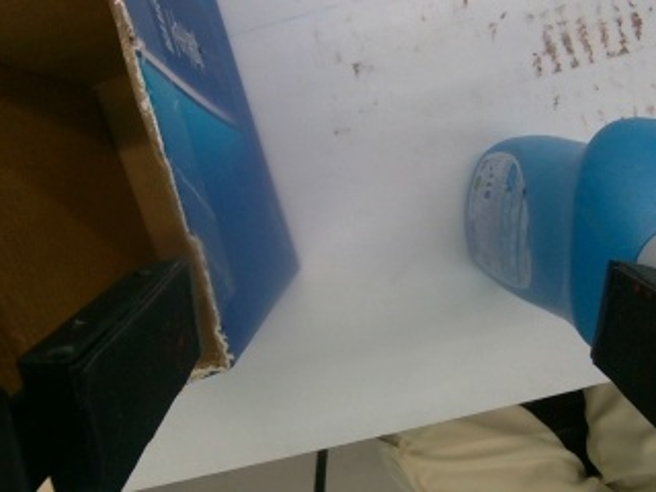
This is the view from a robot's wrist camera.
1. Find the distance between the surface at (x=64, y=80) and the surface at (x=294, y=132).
approx. 12.9 centimeters
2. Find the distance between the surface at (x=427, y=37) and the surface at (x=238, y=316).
approx. 21.1 centimeters
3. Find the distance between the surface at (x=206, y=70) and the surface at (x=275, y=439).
approx. 25.2 centimeters
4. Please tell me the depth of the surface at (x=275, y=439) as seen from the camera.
approx. 32.4 centimeters
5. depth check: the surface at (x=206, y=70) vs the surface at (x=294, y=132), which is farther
the surface at (x=294, y=132)
